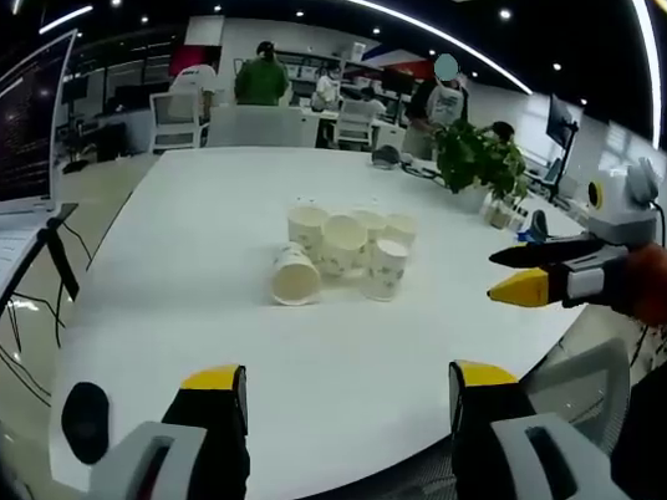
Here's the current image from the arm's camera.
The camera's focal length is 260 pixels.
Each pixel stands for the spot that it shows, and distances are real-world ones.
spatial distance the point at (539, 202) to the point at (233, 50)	14.5ft
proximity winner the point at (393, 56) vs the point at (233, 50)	the point at (233, 50)
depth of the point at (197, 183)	2.3ft
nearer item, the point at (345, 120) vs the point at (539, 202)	the point at (539, 202)
